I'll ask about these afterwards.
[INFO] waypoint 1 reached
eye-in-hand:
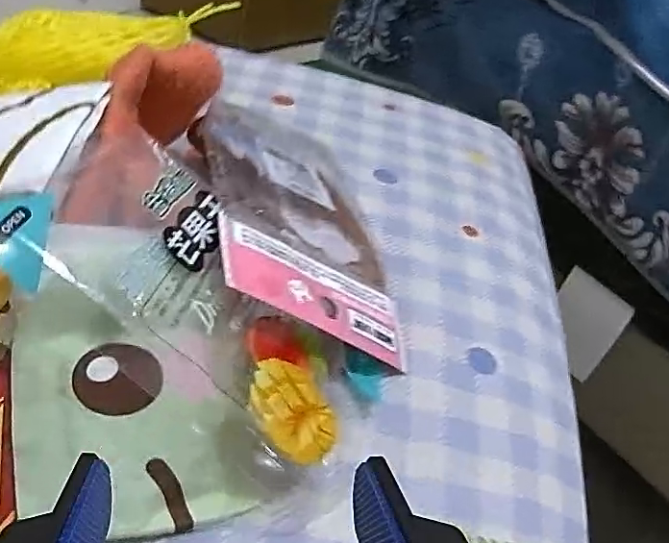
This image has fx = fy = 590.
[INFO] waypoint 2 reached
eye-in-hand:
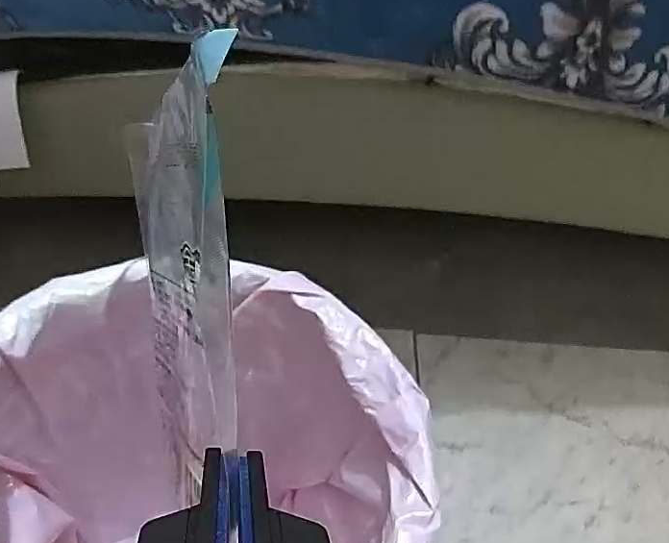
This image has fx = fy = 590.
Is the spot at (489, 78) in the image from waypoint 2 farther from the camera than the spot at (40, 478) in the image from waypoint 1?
Yes.
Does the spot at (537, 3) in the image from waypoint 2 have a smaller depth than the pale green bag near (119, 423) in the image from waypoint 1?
No.
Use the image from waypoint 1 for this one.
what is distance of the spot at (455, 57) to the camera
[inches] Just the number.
22.0
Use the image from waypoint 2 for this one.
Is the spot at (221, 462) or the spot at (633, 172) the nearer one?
spot at (221, 462)
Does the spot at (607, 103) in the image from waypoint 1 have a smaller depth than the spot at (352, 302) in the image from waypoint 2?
Yes.
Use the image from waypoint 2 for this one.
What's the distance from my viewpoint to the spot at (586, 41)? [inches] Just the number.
16.8
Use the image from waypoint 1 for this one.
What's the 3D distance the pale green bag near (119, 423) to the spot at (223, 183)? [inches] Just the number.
4.0
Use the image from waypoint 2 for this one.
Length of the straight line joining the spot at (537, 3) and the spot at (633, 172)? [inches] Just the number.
9.7
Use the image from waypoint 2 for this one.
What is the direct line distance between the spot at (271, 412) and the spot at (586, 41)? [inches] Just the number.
14.9
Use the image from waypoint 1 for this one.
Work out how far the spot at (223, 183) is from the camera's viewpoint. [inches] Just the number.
8.8
